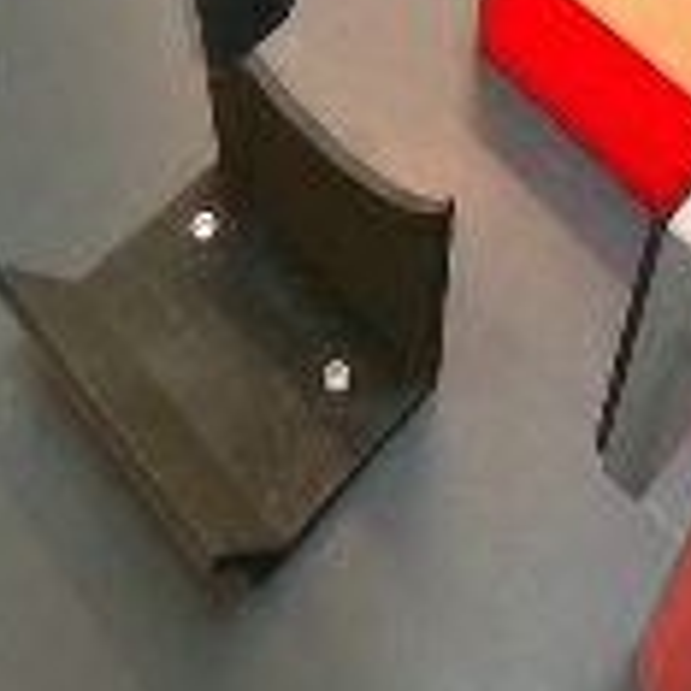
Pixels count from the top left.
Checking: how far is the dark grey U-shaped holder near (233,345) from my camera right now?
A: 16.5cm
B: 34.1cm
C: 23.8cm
B
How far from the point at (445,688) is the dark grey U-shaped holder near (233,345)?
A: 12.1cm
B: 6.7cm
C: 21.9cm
A
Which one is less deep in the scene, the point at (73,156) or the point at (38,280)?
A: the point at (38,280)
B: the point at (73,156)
A
